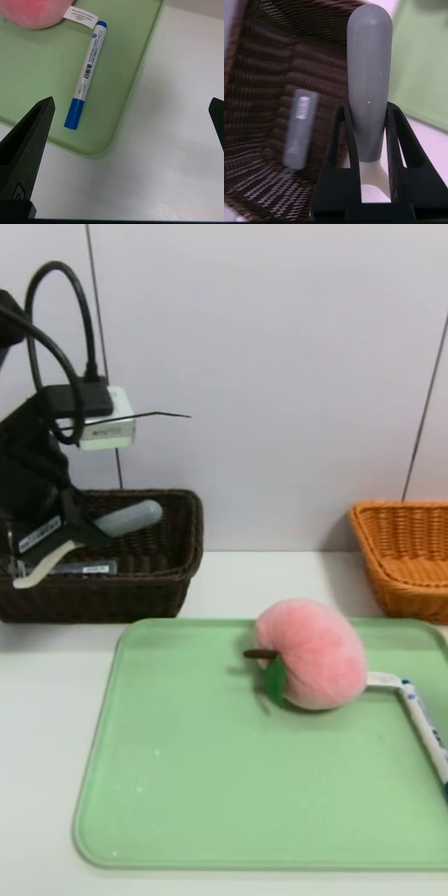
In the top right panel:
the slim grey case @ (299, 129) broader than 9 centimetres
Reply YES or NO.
NO
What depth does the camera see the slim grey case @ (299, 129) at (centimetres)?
Maybe 31.7 centimetres.
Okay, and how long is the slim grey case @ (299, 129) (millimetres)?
Estimated 148 millimetres.
